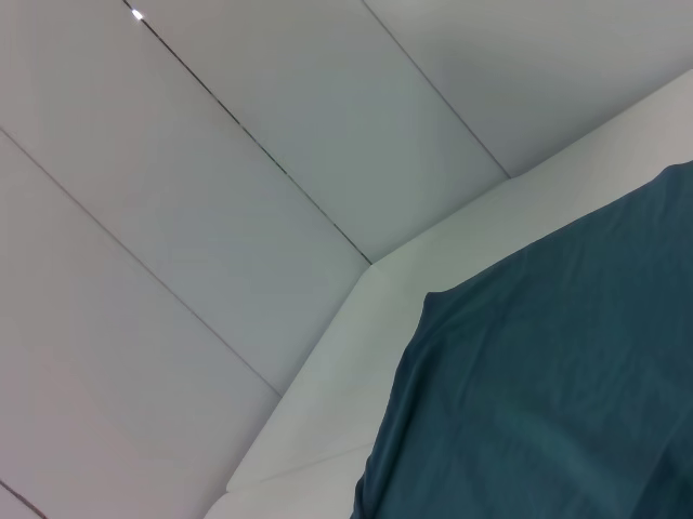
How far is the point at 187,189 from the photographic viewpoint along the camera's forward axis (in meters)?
1.26

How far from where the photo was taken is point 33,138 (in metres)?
1.11

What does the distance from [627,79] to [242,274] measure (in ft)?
2.44

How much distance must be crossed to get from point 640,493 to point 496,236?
23.87 inches

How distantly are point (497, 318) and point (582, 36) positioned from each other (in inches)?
18.85

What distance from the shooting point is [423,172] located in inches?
49.21

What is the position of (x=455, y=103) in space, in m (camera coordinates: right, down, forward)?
(0.176, -0.273, 1.133)

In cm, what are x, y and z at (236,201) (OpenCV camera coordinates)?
(-23.4, -12.0, 131.6)

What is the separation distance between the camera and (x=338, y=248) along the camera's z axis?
1440 mm

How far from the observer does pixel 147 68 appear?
4.257 ft

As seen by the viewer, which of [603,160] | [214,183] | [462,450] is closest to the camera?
[462,450]

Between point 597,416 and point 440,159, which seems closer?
point 597,416

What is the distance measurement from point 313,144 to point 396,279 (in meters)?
0.34

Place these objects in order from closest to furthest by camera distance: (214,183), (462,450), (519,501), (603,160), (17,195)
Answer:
(519,501)
(462,450)
(603,160)
(17,195)
(214,183)

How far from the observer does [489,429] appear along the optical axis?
1.982 ft

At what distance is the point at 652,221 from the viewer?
673 millimetres

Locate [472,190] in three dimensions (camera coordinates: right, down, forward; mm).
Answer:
(223, -132, 1224)

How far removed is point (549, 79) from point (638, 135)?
212 millimetres

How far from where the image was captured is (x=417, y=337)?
895 mm

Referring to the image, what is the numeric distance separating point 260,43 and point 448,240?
1.693 feet

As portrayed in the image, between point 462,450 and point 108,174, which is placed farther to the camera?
point 108,174

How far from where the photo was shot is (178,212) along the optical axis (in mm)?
1228

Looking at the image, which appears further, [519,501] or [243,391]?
[243,391]
